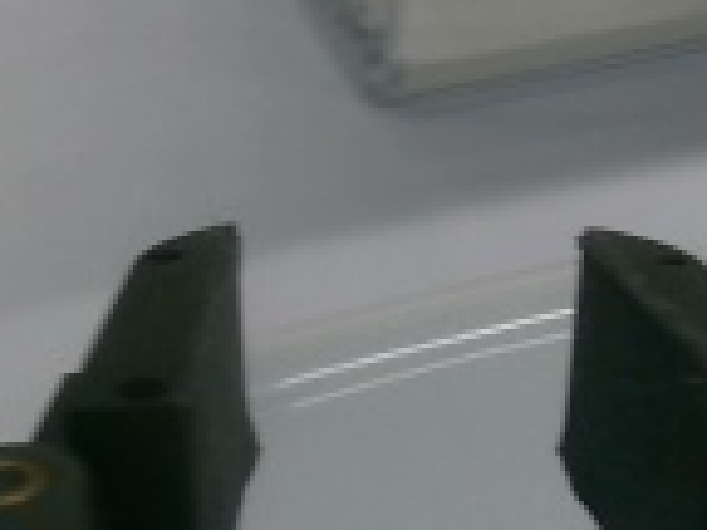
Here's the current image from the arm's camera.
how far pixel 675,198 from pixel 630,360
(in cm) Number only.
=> 20.2
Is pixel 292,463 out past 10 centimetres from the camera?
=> yep
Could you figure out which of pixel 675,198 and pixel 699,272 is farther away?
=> pixel 675,198
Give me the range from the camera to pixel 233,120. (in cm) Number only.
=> 29.8
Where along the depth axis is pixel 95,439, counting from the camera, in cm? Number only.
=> 7.8
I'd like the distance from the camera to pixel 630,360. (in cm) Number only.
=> 9.5
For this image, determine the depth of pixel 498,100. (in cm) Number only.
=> 31.2
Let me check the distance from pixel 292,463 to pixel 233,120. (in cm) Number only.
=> 11.6
